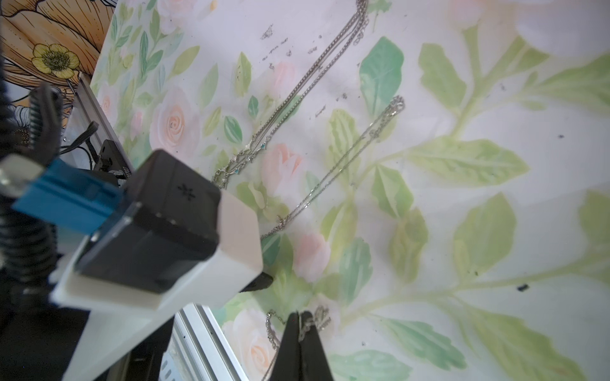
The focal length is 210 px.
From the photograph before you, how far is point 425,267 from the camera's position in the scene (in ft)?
0.455

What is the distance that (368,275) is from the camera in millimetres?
156

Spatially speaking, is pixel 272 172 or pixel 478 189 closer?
pixel 478 189

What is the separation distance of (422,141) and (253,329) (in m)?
0.206

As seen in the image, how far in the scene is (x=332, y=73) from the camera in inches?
6.92

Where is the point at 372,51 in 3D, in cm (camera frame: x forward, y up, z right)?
(16.1, 10.4, 5.5)

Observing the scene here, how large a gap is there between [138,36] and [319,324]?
451mm

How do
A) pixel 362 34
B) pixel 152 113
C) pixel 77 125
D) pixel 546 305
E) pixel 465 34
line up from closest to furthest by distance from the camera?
pixel 546 305, pixel 465 34, pixel 362 34, pixel 152 113, pixel 77 125

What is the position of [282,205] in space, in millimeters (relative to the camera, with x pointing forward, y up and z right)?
(193, -5, -15)

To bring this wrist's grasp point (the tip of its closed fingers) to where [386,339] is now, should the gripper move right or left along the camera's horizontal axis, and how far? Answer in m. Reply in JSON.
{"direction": "right", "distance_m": 0.060}

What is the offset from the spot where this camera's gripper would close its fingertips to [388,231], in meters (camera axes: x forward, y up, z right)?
(0.055, 0.029, 0.062)

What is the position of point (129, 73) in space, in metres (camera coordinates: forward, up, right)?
(0.338, 0.186, -0.269)

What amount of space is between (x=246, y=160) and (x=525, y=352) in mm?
232

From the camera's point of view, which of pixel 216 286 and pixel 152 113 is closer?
pixel 216 286

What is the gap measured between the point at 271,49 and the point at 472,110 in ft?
0.575

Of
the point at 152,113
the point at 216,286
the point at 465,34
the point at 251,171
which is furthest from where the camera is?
the point at 152,113

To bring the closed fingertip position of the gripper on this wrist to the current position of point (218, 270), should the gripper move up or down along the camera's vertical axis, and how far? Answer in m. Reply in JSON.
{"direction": "up", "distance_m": 0.030}

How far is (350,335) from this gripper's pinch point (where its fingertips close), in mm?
87

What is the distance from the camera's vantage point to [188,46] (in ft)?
0.882

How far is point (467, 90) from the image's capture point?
13.3cm

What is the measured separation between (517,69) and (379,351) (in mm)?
184

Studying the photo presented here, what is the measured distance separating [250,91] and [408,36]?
144 millimetres

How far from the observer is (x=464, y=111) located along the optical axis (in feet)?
0.436

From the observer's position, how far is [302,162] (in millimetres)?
185

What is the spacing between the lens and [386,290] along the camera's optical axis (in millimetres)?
149

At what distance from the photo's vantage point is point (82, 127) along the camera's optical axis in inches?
16.31

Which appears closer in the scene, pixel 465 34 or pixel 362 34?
pixel 465 34
